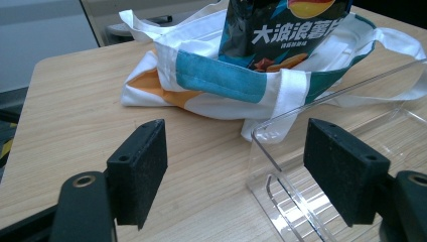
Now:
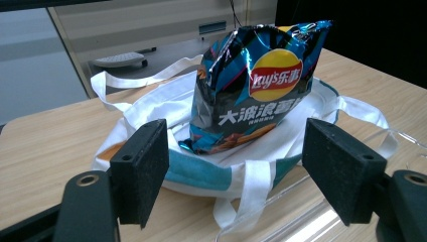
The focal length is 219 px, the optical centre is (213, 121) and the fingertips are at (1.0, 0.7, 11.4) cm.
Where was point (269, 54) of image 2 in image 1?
out of view
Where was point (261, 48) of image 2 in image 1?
out of view
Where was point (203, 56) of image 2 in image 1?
out of view
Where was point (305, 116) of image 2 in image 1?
[336, 51]
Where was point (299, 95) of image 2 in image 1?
[338, 15]
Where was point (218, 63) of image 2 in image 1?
out of view
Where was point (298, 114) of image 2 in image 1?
[330, 49]
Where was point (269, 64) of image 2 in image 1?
out of view
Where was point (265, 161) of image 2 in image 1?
[301, 71]
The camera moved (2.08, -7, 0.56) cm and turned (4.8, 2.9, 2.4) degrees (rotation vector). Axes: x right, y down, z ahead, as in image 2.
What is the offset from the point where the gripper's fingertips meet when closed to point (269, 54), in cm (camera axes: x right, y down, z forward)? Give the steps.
Match in image 1: out of view, so can't triangulate
Estimated depth ≈ 20.2 cm
Right of the camera = (x − centre x) × depth ÷ focal length = (269 − 213) × 20.2 ÷ 219 = 5.2 cm
Down from the camera = (y − centre y) × depth ÷ focal length = (54 − 121) × 20.2 ÷ 219 = -6.2 cm
Offset = (right, down, depth) − fingertips = (5.2, -6.2, 20.2) − (1.0, 0.7, 11.4) = (4.2, -6.9, 8.8) cm
Between the fingers? no
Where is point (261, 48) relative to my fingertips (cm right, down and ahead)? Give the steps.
Match in image 1: out of view, so can't triangulate
Estimated depth ≈ 19.9 cm
Right of the camera = (x − centre x) × depth ÷ focal length = (261 − 213) × 19.9 ÷ 219 = 4.4 cm
Down from the camera = (y − centre y) × depth ÷ focal length = (48 − 121) × 19.9 ÷ 219 = -6.6 cm
Offset = (right, down, depth) − fingertips = (4.4, -6.6, 19.9) − (1.0, 0.7, 11.4) = (3.4, -7.3, 8.5) cm
Between the fingers? no
